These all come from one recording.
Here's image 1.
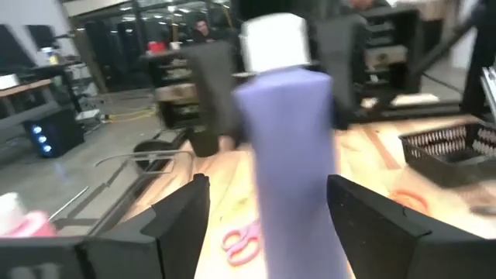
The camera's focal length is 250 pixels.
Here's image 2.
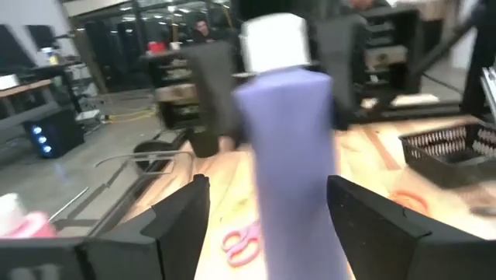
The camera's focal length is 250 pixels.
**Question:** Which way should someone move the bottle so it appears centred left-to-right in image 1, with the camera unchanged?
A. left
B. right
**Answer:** B. right

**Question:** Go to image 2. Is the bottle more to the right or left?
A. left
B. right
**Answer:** A. left

